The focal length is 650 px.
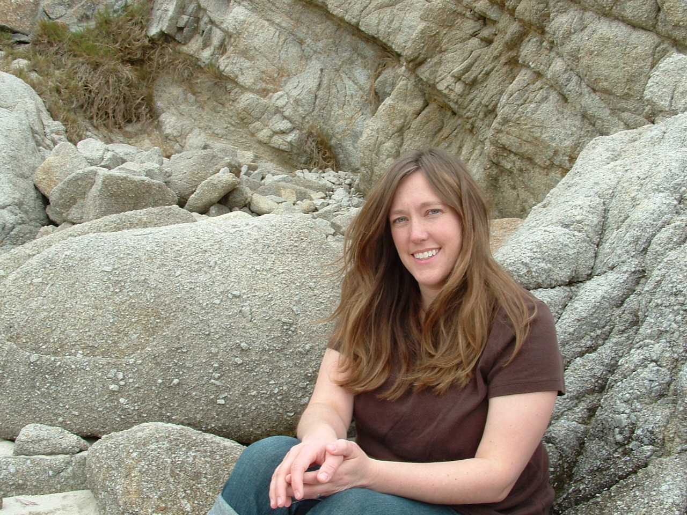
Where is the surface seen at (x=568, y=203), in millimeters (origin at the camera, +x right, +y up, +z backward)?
(863, 209, -2516)

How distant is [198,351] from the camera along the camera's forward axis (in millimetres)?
2594

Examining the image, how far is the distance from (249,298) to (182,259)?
356 mm

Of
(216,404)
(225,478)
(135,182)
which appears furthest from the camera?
(135,182)

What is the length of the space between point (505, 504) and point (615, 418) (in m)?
0.50

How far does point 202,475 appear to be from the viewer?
203 centimetres

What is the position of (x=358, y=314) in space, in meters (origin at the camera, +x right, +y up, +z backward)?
(0.04, -0.16, -1.90)

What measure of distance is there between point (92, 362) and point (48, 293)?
1.33 feet

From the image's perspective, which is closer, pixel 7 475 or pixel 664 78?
pixel 7 475

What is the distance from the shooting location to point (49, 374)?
2.62m

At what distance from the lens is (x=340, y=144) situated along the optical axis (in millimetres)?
8547

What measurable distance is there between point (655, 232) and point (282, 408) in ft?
4.95

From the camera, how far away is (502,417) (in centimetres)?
153

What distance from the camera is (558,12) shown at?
4582 mm

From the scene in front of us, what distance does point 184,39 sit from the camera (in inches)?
360

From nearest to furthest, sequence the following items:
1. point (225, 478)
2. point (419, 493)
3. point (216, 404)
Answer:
point (419, 493) → point (225, 478) → point (216, 404)

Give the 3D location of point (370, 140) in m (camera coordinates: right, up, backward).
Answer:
(0.27, 1.20, -6.70)

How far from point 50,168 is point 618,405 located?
5.13 metres

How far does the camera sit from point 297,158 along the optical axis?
864 centimetres

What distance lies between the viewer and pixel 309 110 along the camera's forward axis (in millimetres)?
8594

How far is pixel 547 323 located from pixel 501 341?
128 millimetres

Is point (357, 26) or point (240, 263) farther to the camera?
point (357, 26)

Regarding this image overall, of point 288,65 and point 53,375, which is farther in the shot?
point 288,65
